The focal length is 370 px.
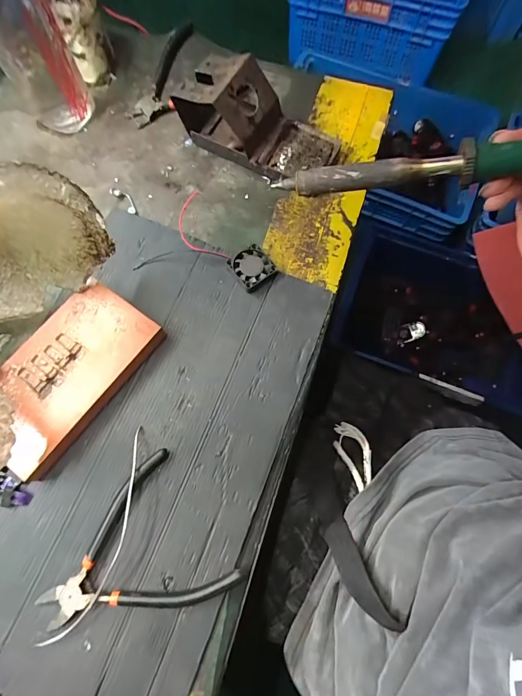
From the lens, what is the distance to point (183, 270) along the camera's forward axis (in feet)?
1.257

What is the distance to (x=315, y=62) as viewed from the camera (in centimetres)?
101.0

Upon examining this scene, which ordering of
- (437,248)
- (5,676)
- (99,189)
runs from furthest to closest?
(437,248) → (99,189) → (5,676)

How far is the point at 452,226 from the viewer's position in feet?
3.014

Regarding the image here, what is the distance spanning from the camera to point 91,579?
0.978 feet

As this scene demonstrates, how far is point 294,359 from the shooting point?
357 mm

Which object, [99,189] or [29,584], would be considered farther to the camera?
[99,189]

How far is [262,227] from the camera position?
404 millimetres

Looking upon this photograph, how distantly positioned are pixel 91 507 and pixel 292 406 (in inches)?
7.79

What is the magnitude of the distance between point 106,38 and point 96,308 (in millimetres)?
354

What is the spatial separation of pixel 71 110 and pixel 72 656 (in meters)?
0.530

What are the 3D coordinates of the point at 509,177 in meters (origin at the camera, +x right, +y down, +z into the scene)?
(0.179, -0.122, 0.265)

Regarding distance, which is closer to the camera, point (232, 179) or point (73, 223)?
point (73, 223)

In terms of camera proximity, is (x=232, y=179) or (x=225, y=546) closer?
(x=225, y=546)

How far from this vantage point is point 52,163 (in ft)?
1.412

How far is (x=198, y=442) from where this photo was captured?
0.336 metres

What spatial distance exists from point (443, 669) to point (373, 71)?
144.3cm

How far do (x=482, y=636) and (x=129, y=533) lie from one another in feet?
0.866

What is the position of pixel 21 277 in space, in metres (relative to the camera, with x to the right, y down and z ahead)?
(-0.221, -0.066, 0.341)

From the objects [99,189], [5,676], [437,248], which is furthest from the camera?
[437,248]

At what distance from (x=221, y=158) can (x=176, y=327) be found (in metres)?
0.210

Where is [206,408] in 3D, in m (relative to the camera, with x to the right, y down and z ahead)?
(-0.051, 0.056, 0.345)

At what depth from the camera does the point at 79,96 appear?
42.2 cm
